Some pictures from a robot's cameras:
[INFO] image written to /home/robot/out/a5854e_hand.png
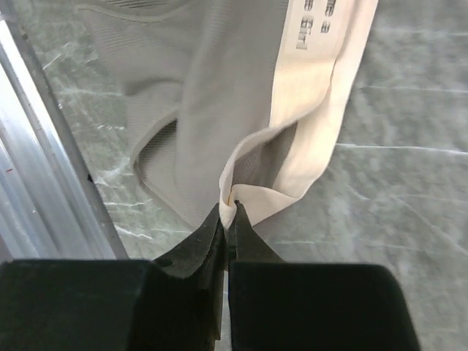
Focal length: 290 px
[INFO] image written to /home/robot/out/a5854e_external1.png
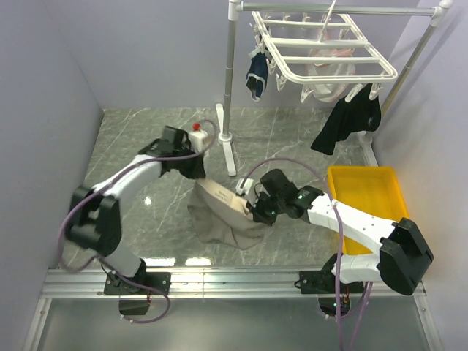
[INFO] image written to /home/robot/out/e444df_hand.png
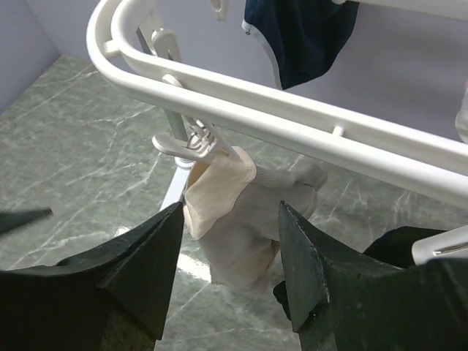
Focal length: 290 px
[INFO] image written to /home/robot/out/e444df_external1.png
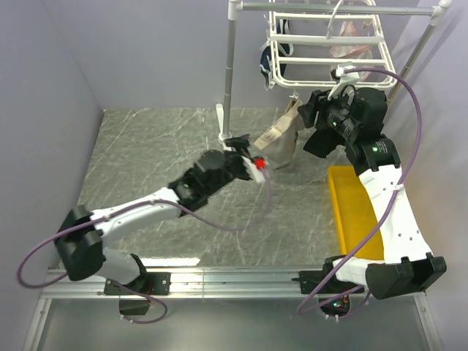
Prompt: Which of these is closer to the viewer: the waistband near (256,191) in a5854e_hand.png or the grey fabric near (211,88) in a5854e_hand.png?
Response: waistband

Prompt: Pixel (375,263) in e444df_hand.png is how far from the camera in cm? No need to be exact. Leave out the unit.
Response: 7

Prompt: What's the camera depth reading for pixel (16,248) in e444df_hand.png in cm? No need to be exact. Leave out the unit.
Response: 56

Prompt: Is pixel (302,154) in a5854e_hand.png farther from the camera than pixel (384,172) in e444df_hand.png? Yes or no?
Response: Yes.

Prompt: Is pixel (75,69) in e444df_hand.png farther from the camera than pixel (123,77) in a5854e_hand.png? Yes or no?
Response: Yes.

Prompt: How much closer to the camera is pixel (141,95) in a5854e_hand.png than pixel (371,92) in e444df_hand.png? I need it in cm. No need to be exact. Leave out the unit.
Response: 31

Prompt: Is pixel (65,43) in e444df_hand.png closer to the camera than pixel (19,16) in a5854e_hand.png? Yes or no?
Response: No.

